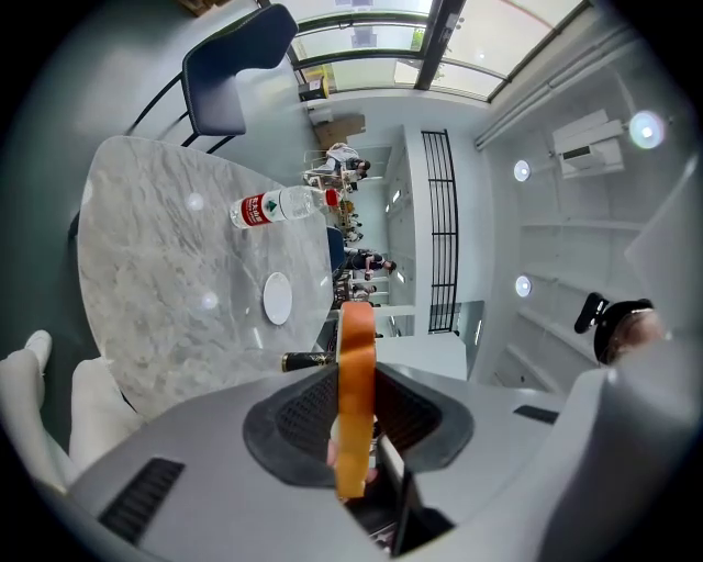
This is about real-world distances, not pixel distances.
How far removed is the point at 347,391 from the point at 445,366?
4.352 m

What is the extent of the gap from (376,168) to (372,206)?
131.8 cm

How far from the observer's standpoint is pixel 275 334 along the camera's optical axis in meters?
0.453

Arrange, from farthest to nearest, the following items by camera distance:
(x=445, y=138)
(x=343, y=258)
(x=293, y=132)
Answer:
(x=445, y=138)
(x=293, y=132)
(x=343, y=258)

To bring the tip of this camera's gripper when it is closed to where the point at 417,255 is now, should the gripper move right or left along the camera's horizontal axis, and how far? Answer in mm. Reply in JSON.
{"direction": "right", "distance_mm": 1755}

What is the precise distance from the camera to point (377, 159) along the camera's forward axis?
451.2 centimetres

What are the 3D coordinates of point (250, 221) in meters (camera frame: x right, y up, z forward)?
(-0.208, 0.125, 0.302)

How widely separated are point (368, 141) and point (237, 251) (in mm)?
5196

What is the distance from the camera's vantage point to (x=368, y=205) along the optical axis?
5.497m

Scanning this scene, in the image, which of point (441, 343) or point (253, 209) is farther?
point (441, 343)

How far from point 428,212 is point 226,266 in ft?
15.209

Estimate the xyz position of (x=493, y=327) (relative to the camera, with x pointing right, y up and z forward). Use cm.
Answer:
(425.0, -139.4, 398.3)

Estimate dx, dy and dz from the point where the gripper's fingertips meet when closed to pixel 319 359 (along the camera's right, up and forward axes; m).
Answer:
(-0.104, -0.177, 0.347)

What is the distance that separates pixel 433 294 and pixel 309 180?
13.960 feet

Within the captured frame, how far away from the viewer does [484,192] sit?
3.549 m

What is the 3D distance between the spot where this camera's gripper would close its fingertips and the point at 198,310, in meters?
0.292

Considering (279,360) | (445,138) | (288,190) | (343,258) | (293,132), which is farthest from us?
(445,138)

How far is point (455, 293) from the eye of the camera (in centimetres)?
435.9

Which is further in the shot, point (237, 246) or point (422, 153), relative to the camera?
point (422, 153)

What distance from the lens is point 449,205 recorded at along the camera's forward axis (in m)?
3.803

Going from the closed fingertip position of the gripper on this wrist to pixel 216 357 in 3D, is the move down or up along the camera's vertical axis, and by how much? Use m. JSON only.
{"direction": "down", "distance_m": 0.090}

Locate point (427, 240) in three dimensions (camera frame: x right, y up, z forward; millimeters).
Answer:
(2014, 1071, 4103)

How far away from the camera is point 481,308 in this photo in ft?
14.302

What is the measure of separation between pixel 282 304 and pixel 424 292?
4.542 meters

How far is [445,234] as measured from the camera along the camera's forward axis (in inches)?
158.07

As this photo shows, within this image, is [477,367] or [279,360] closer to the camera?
[279,360]

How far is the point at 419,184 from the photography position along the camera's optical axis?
3.768 m
